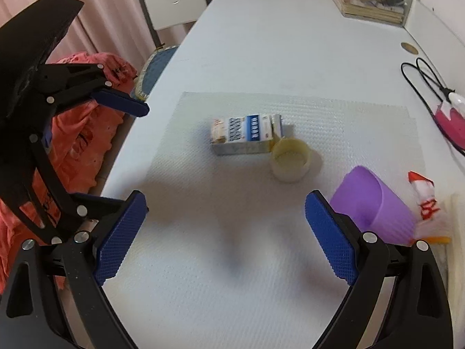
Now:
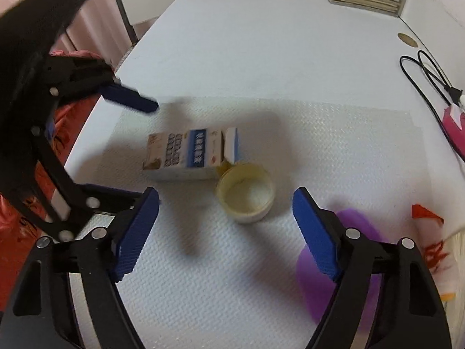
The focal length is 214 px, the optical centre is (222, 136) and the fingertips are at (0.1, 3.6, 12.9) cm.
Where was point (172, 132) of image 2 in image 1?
[232, 117]
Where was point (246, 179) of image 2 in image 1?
[289, 150]
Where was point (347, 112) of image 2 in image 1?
[357, 106]
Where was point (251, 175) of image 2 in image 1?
[293, 147]
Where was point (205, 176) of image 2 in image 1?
[257, 150]
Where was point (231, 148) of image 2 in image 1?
[278, 128]
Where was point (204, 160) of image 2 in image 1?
[259, 136]
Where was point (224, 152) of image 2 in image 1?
[274, 130]
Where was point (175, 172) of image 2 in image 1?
[236, 145]
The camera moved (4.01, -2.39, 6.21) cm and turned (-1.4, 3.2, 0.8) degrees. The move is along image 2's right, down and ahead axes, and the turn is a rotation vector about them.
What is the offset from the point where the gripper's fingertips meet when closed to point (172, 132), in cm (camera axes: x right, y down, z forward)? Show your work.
Match in image 1: (232, 117)
Lens distortion: small
Corrected for the turn = (232, 117) rotated by (1.4, -3.2, -0.8) degrees = (220, 112)
Shift in x = 220 - 172 = 48 px
Pixels from centre = 220 - 222 = -2 px
Depth = (focal length × move right - pixels from centre × move ahead) / shift = (214 × 4.01 - (-2) × 6.21) / 48 = (858.14 - (-12.42)) / 48 = 870.56 / 48 = 18.1 cm
Right of the camera = (x - centre x) × depth / focal length = (172 - 222) × 18.1 / 214 = -4.2 cm
Down from the camera = (y - centre y) × depth / focal length = (132 - 136) × 18.1 / 214 = -0.3 cm
Offset = (right, down, depth) - fingertips = (-4.2, -0.3, 18.1) - (0.1, 3.6, 12.9) = (-4.3, -3.9, 5.2) cm
If I closed now, would that point be between the fingertips? no
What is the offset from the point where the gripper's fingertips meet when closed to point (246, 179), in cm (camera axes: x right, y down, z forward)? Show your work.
Match in image 1: (289, 150)
Lens distortion: small
Corrected for the turn = (289, 150) rotated by (1.4, -3.2, -0.8) degrees = (276, 144)
Shift in y = 144 - 179 = -35 px
Pixels from centre = 144 - 136 = 8 px
Depth = (focal length × move down - pixels from centre × move ahead) / shift = (214 × (-2.39) - 8 × 6.21) / (-35) = (-511.46 - 49.68) / (-35) = -561.14 / (-35) = 16.0 cm
Right of the camera = (x - centre x) × depth / focal length = (246 - 222) × 16.0 / 214 = 1.8 cm
Down from the camera = (y - centre y) × depth / focal length = (179 - 136) × 16.0 / 214 = 3.2 cm
Offset = (right, down, depth) - fingertips = (1.8, 3.2, 16.0) - (0.1, 3.6, 12.9) = (1.7, -0.4, 3.1) cm
If I closed now, would that point be between the fingertips? no
